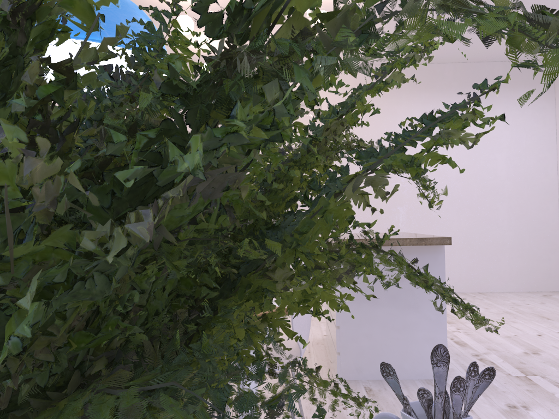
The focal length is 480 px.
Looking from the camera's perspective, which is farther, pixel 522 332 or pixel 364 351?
pixel 522 332

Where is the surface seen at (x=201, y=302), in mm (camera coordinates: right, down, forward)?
(-35, 41, 214)

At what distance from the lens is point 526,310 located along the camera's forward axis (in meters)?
4.91

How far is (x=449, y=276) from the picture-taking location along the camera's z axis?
612cm

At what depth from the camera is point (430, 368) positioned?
2858mm

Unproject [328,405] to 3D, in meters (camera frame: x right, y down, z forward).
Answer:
(0.25, 1.01, 2.49)

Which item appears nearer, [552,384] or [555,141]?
[552,384]

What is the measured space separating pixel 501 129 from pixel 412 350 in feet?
14.0

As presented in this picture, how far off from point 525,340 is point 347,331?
5.68 feet

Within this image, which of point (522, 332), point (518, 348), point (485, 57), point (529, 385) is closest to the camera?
point (529, 385)

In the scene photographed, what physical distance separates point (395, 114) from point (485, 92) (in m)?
6.25

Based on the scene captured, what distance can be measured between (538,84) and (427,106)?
56.2 inches

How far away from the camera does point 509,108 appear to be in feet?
20.2

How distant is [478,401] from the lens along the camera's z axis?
2498 mm

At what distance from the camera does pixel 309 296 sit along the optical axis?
0.81 ft

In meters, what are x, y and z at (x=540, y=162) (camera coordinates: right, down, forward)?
(3.29, -0.59, 6.12)

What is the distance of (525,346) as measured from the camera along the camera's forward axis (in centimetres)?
355

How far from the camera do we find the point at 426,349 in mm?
2862

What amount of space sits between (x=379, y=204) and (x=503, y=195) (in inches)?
61.5

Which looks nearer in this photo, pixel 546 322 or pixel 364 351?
pixel 364 351

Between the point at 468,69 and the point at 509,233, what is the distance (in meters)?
2.15

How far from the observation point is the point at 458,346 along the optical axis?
3585mm

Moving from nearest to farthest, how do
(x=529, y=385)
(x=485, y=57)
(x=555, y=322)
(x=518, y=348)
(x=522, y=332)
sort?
(x=529, y=385) < (x=518, y=348) < (x=522, y=332) < (x=555, y=322) < (x=485, y=57)
